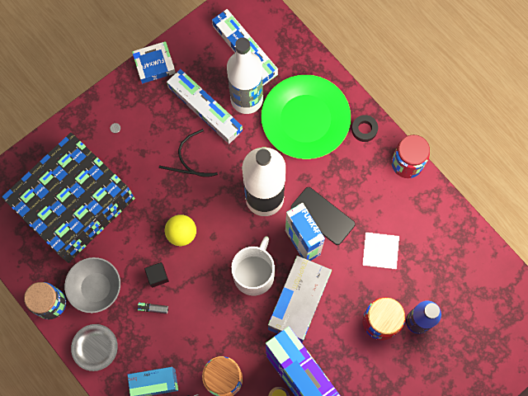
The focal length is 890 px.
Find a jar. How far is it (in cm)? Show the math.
Location: (44, 300)
Opposite edges: (36, 315), (53, 285)
Size in pixels = sqrt((53 - 36)^2 + (315 - 285)^2) = 34 px
Real size: about 7.0 cm
Distance = focal length * real size / size in pixels = 890 * 7.0 / 34 = 183.2 cm
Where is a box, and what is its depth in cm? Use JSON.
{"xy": [235, 31], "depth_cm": 209.1}
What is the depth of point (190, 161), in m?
2.049
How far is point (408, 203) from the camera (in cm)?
201.8
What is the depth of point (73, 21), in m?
2.960
